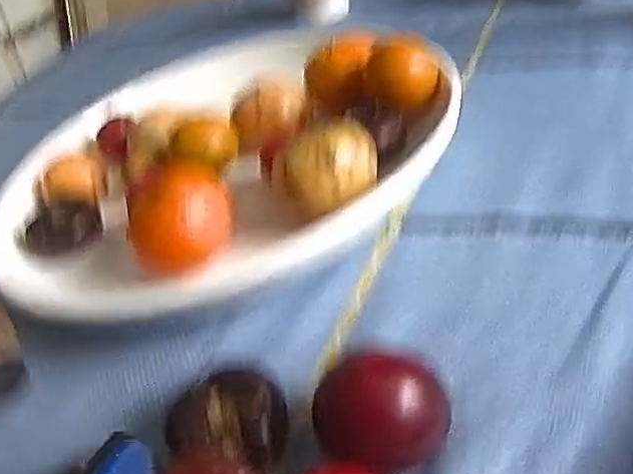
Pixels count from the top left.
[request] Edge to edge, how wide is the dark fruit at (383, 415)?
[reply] 3.8 centimeters.
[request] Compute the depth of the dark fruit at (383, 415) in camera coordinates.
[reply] 15.8 centimeters.
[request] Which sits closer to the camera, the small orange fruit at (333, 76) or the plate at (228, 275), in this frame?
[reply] The plate.
